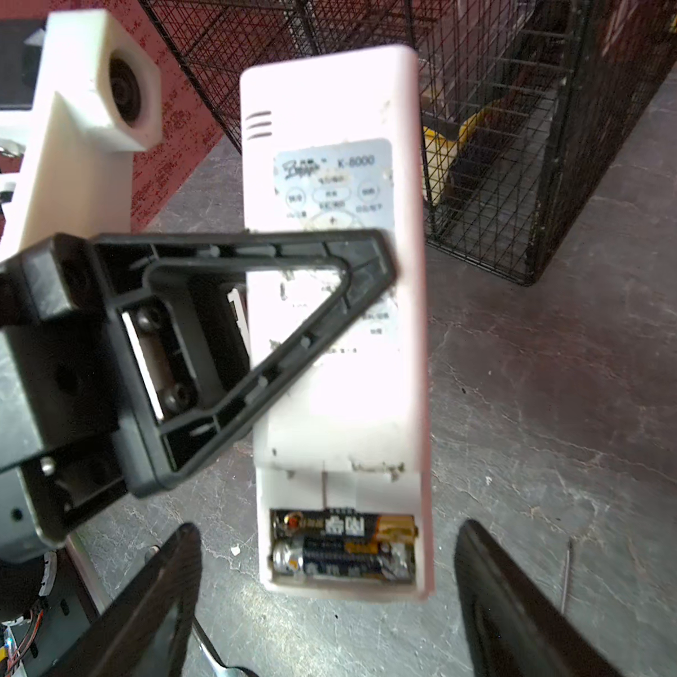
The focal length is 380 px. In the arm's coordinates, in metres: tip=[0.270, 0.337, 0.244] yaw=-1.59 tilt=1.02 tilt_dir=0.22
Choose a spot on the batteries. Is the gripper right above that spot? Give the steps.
Batteries: at (343, 545)
Spot straight below the gripper: (345, 547)
Offset right in the picture: about -0.001 m
Offset up in the picture: about 0.001 m
Picture right, in the arm's axes = (cos(yaw), sin(yaw)) = (cos(-1.59), sin(-1.59)) = (-0.019, -1.000)
Picture up, in the arm's axes = (-sin(yaw), cos(yaw)) = (1.000, -0.019)
Move = offset right * picture right + offset up * picture up = -0.001 * (-0.019, -1.000) + 0.001 * (1.000, -0.019) = (0.001, 0.001) m
New position = tip + move = (0.270, 0.337) + (0.001, 0.001) = (0.271, 0.338) m
Distance to move = sqrt(0.001^2 + 0.001^2) = 0.001 m
Lined up (within 0.02 m)? 0.001 < 0.02, so yes
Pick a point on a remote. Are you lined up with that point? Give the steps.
Remote: at (338, 423)
Spot straight below the gripper: (345, 547)
Offset right in the picture: about 0.004 m
Offset up in the picture: about 0.030 m
Picture right, in the arm's axes = (cos(yaw), sin(yaw)) = (cos(-1.59), sin(-1.59)) = (-0.019, -1.000)
Picture up, in the arm's axes = (-sin(yaw), cos(yaw)) = (1.000, -0.019)
Move = offset right * picture right + offset up * picture up = 0.004 * (-0.019, -1.000) + 0.030 * (1.000, -0.019) = (0.030, -0.005) m
New position = tip + move = (0.270, 0.337) + (0.030, -0.005) = (0.300, 0.332) m
Distance to move = sqrt(0.030^2 + (-0.005)^2) = 0.030 m
Lined up (within 0.02 m)? 0.030 >= 0.02, so no
